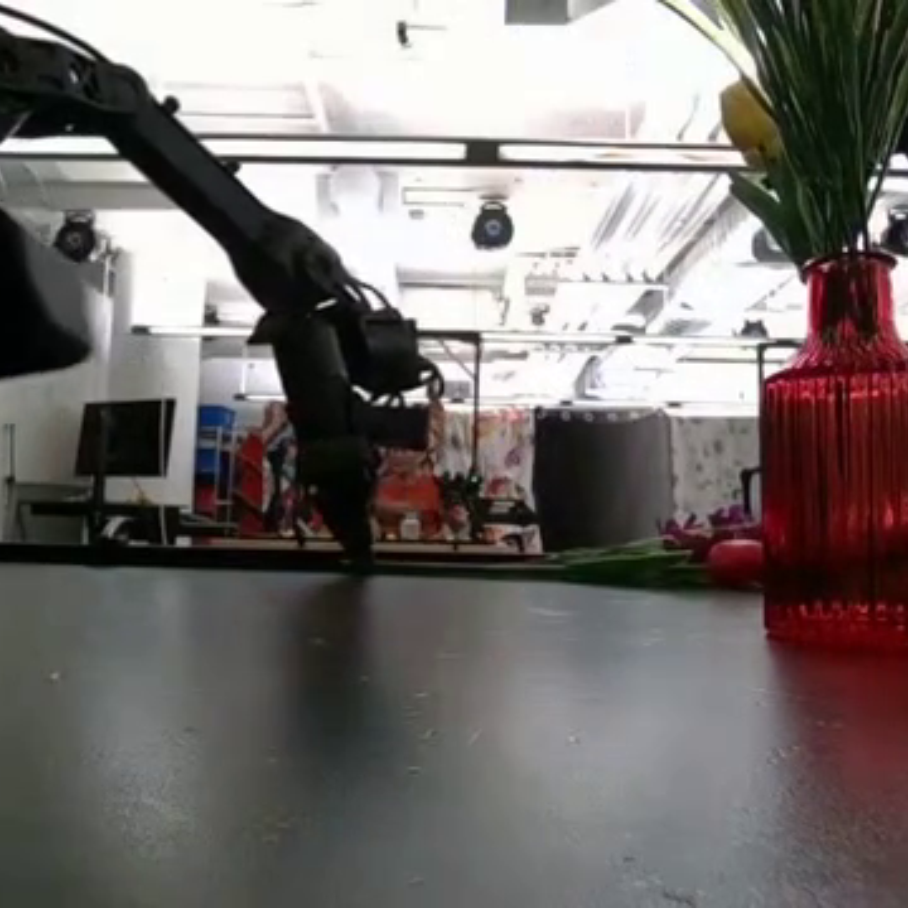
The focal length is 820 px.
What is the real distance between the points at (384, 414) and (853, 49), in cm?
40.9
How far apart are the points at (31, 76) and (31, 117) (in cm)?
7.9
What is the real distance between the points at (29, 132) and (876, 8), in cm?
59.0
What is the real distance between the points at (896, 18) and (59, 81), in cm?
54.0
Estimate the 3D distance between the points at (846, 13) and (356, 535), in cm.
48.6
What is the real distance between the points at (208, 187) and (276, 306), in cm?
11.1
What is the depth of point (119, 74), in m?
0.57
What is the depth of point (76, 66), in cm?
54.2
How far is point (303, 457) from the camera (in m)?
0.59
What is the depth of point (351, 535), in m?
0.66
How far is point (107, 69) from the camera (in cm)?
56.6
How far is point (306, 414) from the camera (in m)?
0.66
